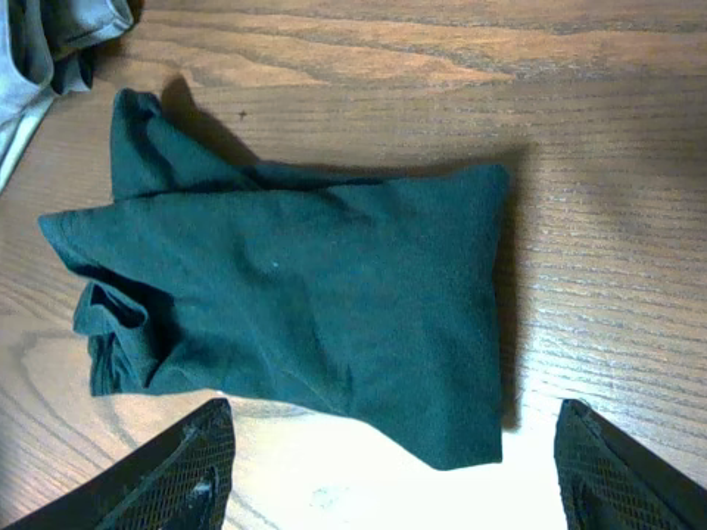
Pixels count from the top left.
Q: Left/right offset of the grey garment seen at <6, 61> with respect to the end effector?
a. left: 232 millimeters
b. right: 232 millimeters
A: a.
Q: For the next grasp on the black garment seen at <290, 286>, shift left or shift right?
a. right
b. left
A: b.
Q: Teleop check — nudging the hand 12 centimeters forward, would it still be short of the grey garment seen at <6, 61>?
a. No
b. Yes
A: b.
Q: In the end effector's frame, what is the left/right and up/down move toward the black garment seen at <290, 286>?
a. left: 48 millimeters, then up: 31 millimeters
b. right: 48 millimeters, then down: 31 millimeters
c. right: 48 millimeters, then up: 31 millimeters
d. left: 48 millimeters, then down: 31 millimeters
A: d.
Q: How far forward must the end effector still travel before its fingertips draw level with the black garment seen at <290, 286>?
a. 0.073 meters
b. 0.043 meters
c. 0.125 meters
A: c.
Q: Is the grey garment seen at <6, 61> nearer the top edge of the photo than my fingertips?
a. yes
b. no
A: a.
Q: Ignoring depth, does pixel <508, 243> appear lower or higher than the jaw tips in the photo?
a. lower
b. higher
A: b.
